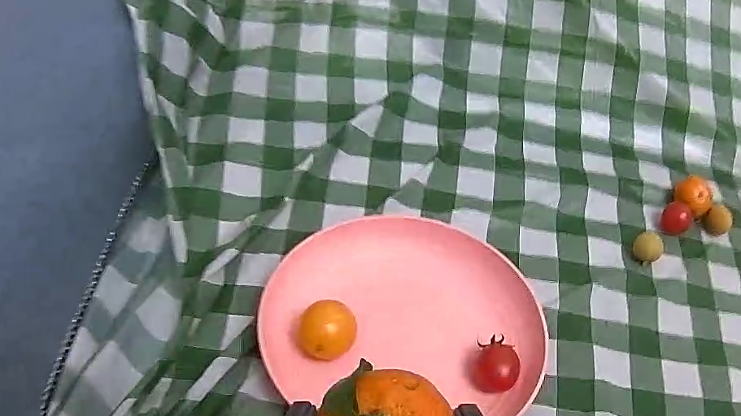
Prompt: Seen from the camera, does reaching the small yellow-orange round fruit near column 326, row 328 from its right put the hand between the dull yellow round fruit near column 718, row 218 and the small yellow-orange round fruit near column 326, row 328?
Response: yes

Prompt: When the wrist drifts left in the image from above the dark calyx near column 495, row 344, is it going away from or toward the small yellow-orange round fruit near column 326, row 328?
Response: toward

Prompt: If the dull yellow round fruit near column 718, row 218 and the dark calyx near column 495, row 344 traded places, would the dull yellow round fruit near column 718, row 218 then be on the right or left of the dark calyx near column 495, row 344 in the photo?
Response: left

